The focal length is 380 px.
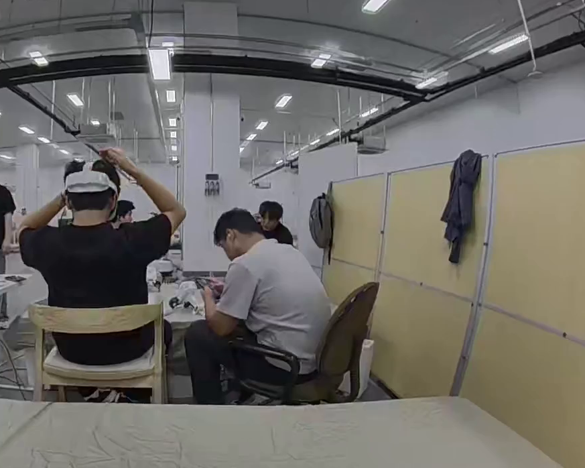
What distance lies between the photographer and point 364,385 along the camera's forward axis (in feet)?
7.306

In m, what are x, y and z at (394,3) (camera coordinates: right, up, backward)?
(2.196, 4.333, -6.445)

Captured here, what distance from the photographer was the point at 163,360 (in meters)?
1.425

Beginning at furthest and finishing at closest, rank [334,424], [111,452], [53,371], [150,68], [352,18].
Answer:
[352,18] > [150,68] > [53,371] > [334,424] > [111,452]

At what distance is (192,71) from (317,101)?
3482mm

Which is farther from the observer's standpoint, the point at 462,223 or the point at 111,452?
the point at 462,223

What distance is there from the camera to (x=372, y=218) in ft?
9.000

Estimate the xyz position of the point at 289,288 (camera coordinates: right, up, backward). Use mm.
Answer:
(-10, -207, -1460)

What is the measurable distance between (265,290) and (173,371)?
882mm

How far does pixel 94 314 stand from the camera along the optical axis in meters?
1.138

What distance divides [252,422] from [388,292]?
1670 millimetres

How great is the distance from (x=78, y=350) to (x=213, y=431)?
0.729m

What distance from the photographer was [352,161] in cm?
349.1

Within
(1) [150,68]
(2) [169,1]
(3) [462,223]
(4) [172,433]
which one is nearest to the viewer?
(4) [172,433]

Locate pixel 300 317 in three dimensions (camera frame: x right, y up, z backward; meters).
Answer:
(0.037, -0.314, -1.439)

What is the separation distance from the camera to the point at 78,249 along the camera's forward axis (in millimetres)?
1125

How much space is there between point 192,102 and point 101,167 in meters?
5.697

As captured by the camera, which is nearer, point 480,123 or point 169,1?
point 169,1

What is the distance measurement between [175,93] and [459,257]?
6.751 m

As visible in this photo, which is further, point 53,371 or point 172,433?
point 53,371

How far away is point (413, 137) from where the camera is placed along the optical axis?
30.035ft

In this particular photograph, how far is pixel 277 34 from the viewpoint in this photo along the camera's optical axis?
7.193 meters

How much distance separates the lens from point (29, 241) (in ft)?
3.609
